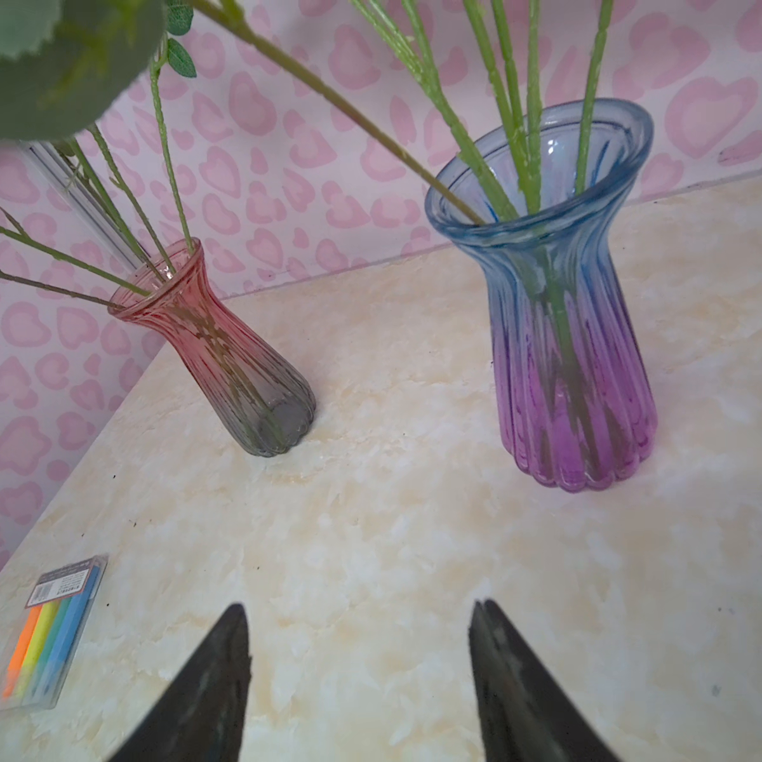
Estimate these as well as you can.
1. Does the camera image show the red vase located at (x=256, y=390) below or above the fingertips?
above
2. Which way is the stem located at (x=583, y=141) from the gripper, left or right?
right
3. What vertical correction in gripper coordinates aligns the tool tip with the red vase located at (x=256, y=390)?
12 cm down
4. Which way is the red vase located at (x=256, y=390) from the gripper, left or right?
left
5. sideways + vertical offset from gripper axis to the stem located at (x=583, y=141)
11 cm right and 9 cm up
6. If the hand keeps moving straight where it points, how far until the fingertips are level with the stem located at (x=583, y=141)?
18 cm
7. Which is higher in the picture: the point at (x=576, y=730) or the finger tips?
the finger tips
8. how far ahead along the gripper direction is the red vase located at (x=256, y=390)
33 cm
